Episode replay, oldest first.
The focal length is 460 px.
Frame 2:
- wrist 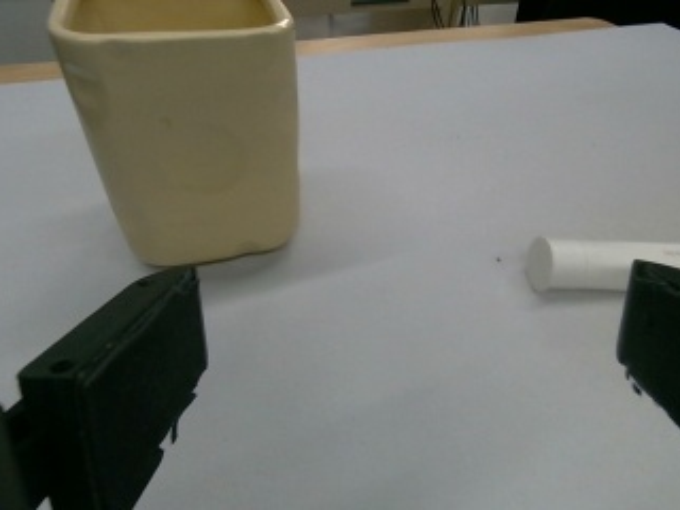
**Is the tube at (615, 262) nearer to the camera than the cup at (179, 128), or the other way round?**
The cup.

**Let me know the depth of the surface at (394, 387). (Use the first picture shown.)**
18.7 centimeters.

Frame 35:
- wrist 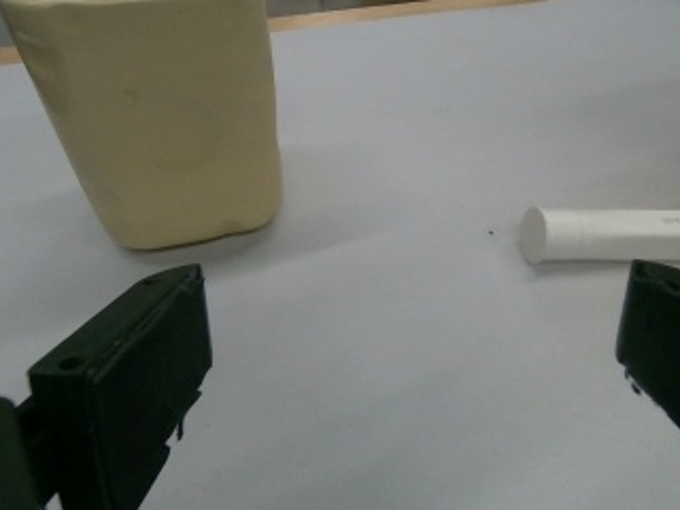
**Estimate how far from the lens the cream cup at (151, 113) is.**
16.9 centimeters.

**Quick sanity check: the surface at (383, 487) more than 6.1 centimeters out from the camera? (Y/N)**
Y.

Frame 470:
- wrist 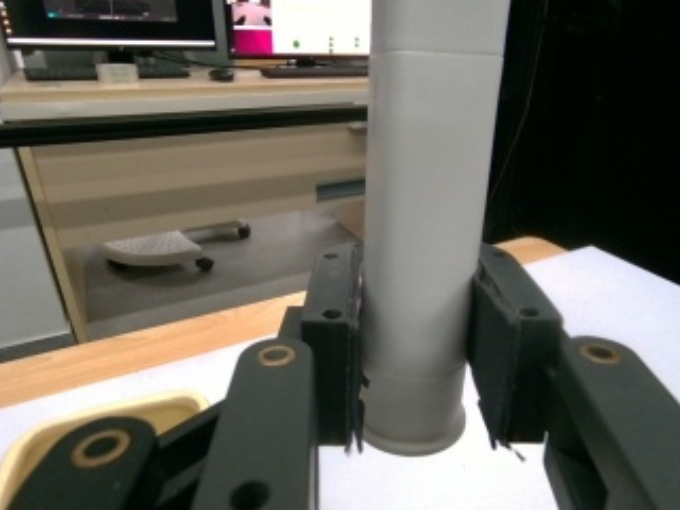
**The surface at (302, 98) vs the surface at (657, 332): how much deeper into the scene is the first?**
92.0 centimeters.

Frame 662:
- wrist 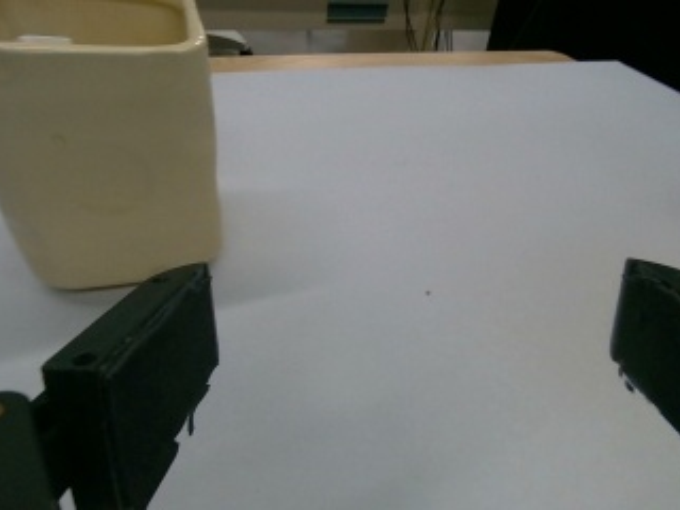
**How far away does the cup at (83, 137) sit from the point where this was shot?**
16.3 centimeters.

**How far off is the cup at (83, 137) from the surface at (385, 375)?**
14.7 centimeters.

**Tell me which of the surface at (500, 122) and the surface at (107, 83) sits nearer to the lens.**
The surface at (107, 83).

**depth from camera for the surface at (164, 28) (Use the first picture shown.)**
21.6 centimeters.

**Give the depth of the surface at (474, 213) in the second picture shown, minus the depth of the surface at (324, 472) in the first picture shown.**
8.3 centimeters.

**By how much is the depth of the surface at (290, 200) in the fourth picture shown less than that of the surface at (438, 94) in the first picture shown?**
10.0 centimeters.

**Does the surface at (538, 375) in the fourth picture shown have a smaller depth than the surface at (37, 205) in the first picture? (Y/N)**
Y.

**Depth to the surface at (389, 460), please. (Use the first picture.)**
16.5 centimeters.

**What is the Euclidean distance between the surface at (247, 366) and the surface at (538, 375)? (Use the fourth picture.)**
13.1 centimeters.

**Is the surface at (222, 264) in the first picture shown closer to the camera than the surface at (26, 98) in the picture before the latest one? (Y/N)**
Y.

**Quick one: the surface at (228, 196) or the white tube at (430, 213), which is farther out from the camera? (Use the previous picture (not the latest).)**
The surface at (228, 196).

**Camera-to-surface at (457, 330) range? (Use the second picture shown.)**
19.2 centimeters.

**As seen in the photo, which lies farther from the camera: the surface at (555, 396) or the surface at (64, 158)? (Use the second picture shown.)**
The surface at (64, 158).

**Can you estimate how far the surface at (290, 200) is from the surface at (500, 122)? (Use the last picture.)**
23.0 centimeters.

